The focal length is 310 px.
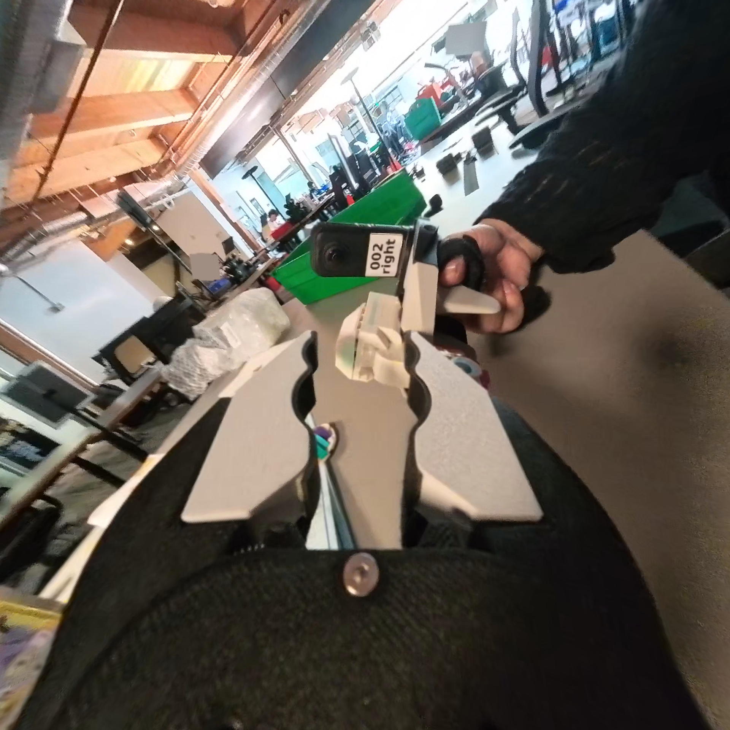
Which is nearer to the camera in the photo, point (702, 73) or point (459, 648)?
point (459, 648)

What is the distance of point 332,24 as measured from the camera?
180.51 inches

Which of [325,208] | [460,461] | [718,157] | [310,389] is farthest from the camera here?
[325,208]

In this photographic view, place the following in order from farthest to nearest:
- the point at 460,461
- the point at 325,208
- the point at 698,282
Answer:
1. the point at 325,208
2. the point at 698,282
3. the point at 460,461

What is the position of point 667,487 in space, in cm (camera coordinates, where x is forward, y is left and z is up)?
(13.5, -13.4, -5.4)

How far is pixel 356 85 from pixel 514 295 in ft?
21.18

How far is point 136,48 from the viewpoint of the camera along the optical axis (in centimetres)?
339.7

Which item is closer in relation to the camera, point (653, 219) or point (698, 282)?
point (698, 282)

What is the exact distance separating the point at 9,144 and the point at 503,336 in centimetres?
417.8

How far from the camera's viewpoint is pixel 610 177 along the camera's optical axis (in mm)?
246

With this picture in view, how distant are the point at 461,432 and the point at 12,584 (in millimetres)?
3160

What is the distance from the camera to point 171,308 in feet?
6.51

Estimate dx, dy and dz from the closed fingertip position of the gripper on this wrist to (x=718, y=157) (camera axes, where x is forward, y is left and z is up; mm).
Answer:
(98, -289, 154)

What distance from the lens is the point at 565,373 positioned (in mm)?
204

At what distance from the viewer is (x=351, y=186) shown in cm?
254.3

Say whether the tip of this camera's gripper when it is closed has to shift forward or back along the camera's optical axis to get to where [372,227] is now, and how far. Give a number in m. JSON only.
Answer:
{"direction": "forward", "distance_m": 0.111}

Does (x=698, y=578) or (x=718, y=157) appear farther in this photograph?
(x=718, y=157)

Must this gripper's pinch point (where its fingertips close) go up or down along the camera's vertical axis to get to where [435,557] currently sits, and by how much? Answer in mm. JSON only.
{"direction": "down", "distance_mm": 48}

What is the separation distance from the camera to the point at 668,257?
0.22m

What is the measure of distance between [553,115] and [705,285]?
108.4cm

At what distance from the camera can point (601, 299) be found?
0.23 metres

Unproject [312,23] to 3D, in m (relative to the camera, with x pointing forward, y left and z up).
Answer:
(4.604, 0.786, 5.130)

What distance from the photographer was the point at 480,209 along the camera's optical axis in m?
0.51

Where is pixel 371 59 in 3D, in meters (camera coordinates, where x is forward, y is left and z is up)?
(4.812, -0.099, 4.794)

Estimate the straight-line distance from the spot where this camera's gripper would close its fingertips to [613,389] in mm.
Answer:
150

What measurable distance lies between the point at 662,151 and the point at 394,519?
0.34 metres

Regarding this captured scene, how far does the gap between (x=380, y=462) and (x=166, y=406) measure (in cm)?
489.4
